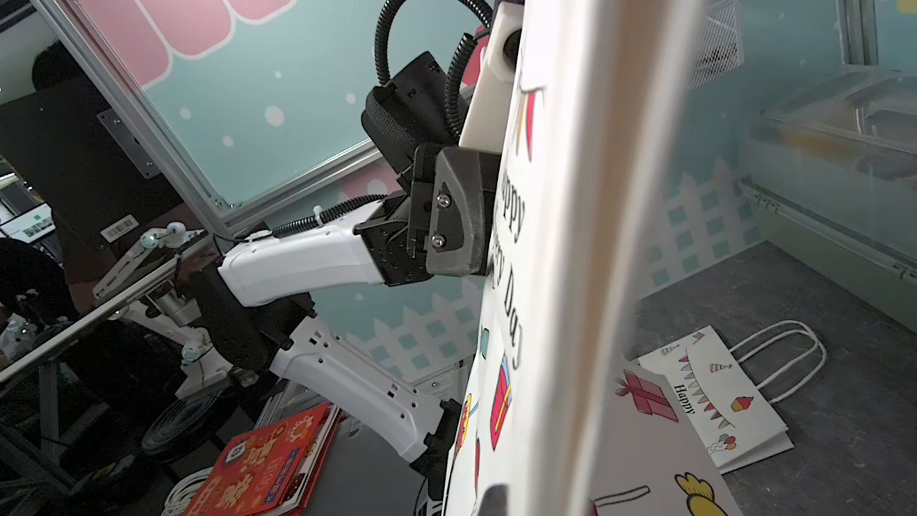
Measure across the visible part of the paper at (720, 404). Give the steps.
True size ≈ 19.9 cm
Opposite edges: (673, 342), (761, 459)
Size in pixels = √((761 − 673)² + (459 − 342)²) = 146 px
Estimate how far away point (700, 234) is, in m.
0.849
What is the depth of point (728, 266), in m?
0.791
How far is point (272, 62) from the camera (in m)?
0.673
